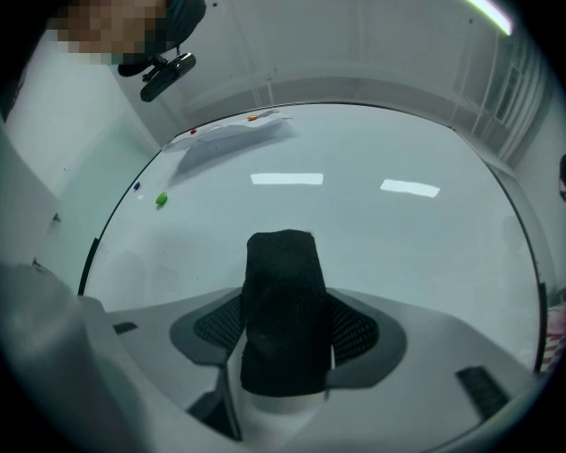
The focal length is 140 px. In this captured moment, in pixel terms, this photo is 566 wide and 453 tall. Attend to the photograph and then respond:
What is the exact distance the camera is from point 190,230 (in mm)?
161

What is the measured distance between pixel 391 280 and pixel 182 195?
0.308 metres

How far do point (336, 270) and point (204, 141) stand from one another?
315mm

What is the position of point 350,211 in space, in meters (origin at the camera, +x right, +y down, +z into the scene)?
(0.071, -0.015, 0.133)

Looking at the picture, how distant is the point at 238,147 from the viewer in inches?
9.55

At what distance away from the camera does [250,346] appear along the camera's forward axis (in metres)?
0.072

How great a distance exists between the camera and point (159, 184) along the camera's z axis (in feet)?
0.830

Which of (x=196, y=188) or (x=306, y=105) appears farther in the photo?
(x=306, y=105)

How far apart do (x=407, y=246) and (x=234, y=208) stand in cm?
19.6

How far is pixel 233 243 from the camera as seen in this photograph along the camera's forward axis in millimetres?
140

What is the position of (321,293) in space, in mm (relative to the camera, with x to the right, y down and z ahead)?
(26, 45, 85)

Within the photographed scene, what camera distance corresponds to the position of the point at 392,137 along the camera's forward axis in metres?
0.190

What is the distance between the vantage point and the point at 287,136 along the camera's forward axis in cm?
23.2

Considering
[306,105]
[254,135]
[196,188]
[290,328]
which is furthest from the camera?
[306,105]

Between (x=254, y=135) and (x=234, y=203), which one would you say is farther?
(x=254, y=135)

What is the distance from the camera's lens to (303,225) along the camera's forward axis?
5.33 inches

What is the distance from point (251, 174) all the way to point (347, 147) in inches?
6.20

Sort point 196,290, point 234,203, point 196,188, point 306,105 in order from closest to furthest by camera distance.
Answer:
point 196,290 → point 234,203 → point 196,188 → point 306,105

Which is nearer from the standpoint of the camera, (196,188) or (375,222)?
(375,222)

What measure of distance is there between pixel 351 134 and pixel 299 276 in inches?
10.37

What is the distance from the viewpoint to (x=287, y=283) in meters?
0.080

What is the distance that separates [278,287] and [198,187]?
215 mm

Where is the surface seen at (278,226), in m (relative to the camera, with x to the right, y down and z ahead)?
(-0.005, 0.000, 0.140)
